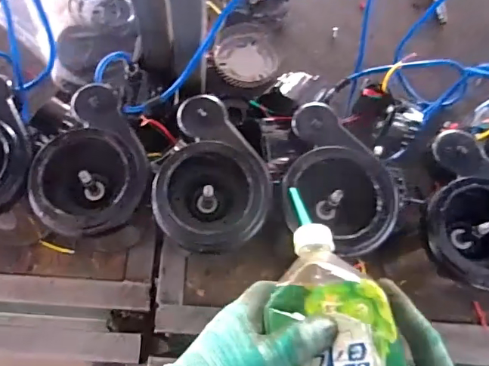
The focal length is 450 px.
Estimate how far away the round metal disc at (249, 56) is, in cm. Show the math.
Opposite edges: (210, 56), (279, 56)
True size ~ 11.3 cm
Apparent size = 279 - 210 = 69 px
Distance = focal length * true size / apparent size = 450 * 11.3 / 69 = 73.7 cm
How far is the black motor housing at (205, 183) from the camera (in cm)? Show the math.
Opposite edges: (212, 95), (212, 252)
True size ~ 17.1 cm
Apparent size = 252 - 95 = 157 px
Distance = focal length * true size / apparent size = 450 * 17.1 / 157 = 49.0 cm
